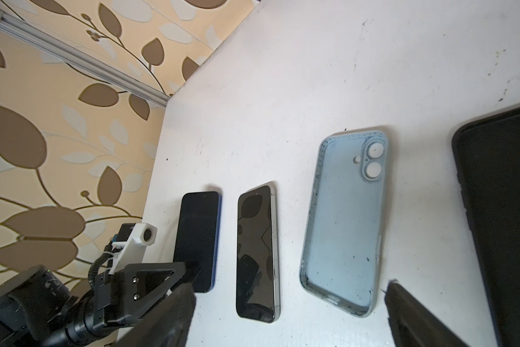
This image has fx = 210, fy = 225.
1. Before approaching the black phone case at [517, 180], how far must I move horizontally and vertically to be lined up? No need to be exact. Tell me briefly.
About 0.14 meters right and 0.03 meters up.
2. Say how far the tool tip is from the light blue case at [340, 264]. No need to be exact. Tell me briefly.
The gap is 0.11 meters.
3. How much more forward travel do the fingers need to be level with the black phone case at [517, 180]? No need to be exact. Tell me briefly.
Roughly 0.05 meters ahead of the tips.
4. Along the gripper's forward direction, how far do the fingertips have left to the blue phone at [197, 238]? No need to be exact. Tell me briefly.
0.21 meters or so.
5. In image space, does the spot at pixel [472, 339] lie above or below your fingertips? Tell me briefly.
In the photo, the spot at pixel [472, 339] is below the fingertips.
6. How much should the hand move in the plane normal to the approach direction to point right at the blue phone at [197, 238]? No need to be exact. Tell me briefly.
Go 0.15 meters left and 0.15 meters down.
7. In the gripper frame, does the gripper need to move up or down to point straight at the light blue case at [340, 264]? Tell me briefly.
Go down.
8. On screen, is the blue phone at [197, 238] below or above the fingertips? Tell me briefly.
In the picture, the blue phone at [197, 238] is above the fingertips.
